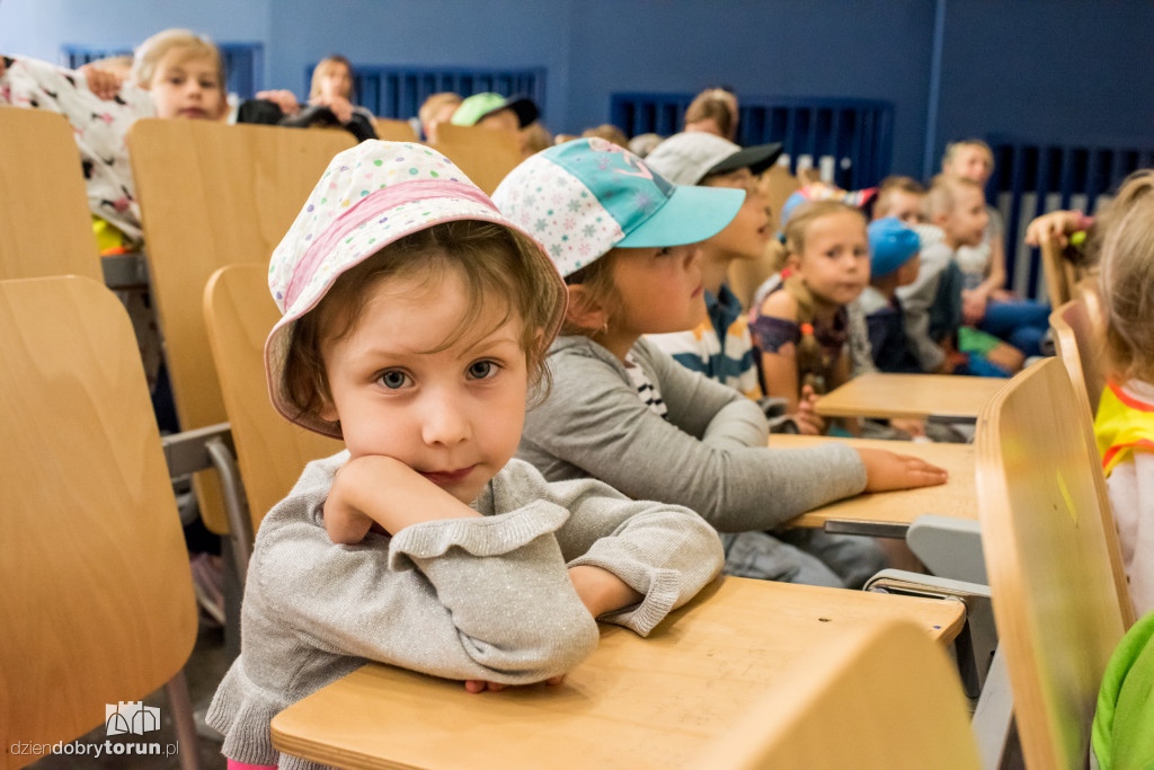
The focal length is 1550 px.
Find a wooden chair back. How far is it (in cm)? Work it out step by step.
Position in the image: (211, 233)
Endpoints: (204, 521), (232, 126)
Size in the image = sqrt((232 - 204)^2 + (521 - 126)^2) = 396 px
Real size ≈ 43.7 cm
Depth = focal length * real size / size in the image = 1550 * 43.7 / 396 = 171.0 cm
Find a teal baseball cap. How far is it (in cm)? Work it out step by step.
Position in the image: (606, 202)
Endpoints: (493, 193), (735, 213)
Size in the image = sqrt((735 - 493)^2 + (213 - 193)^2) = 243 px
Real size ≈ 22.0 cm
Depth = focal length * real size / size in the image = 1550 * 22.0 / 243 = 140.3 cm
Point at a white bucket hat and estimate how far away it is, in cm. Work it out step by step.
Position in the image: (362, 230)
Endpoints: (265, 343), (461, 173)
Size in the image = sqrt((461 - 265)^2 + (343 - 173)^2) = 259 px
Real size ≈ 18.2 cm
Depth = focal length * real size / size in the image = 1550 * 18.2 / 259 = 108.9 cm
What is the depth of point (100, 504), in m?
1.225
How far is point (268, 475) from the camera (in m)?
1.379
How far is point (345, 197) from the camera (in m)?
1.087
